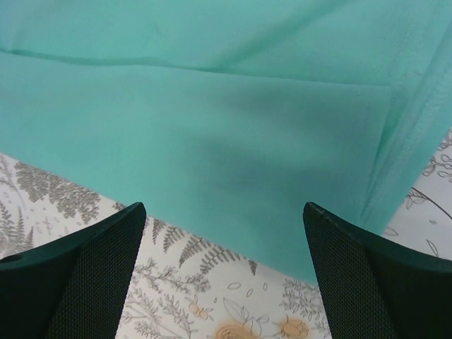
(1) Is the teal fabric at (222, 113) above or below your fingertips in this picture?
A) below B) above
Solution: B
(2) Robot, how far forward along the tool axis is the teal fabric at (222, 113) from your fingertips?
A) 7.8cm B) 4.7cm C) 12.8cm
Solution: A
